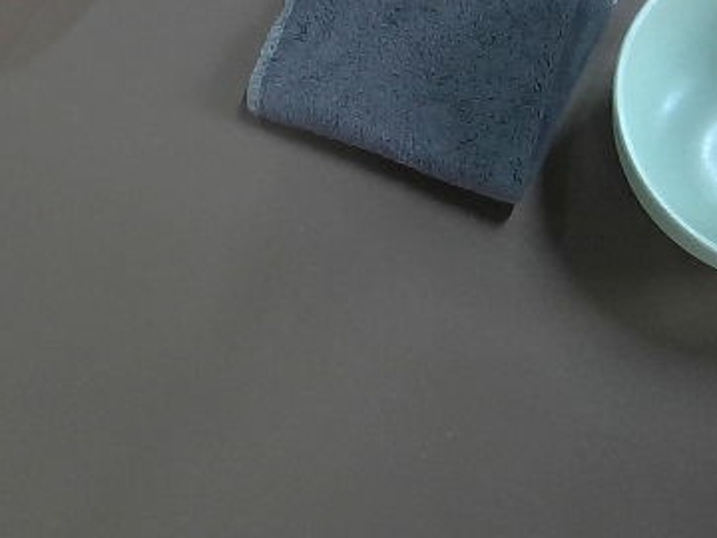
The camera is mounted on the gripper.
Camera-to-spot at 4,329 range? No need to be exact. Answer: 37 centimetres
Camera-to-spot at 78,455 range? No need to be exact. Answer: 36 centimetres
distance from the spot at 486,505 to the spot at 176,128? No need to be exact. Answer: 20 centimetres
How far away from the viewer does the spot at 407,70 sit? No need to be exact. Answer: 38 centimetres
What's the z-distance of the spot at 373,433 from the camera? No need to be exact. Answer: 35 centimetres
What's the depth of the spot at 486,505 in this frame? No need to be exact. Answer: 35 centimetres
